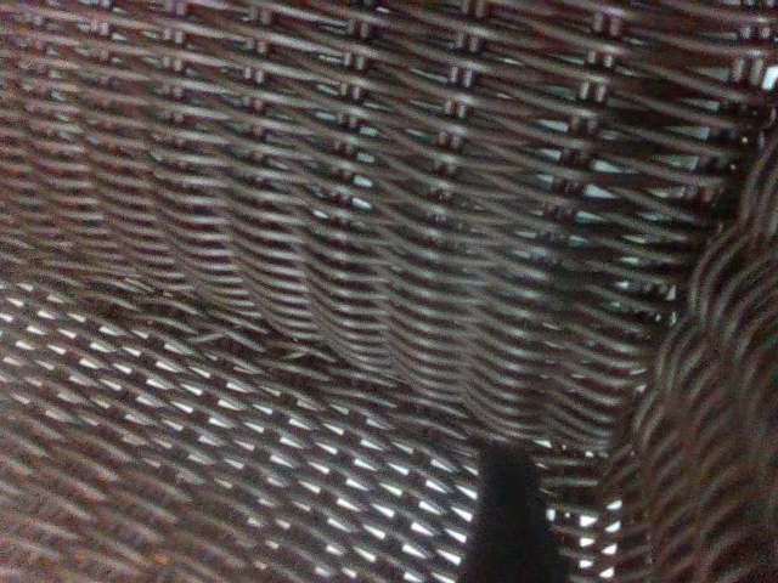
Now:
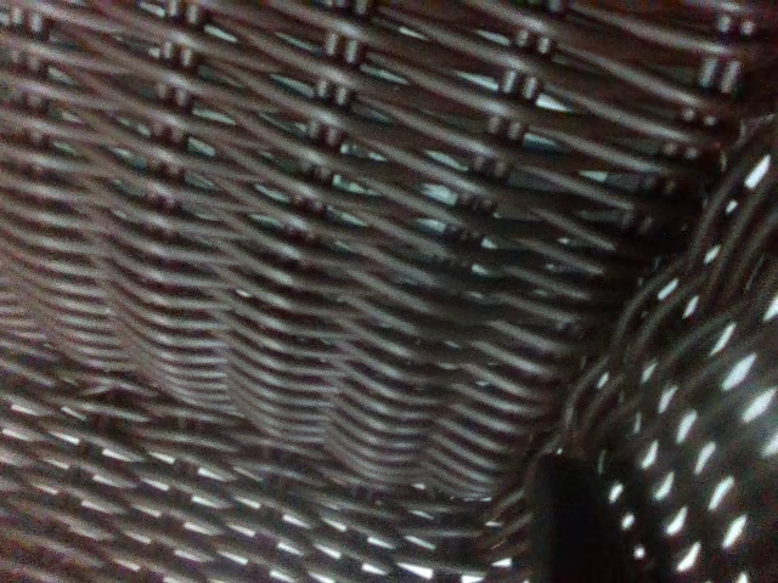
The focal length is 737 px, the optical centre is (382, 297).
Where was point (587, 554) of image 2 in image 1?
on the gripper
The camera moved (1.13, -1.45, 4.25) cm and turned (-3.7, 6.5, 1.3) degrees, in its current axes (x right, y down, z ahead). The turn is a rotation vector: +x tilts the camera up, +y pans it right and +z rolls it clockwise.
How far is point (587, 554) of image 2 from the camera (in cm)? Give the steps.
Match in image 1: it moves with the camera, so can't triangulate
Depth: about 9.1 cm
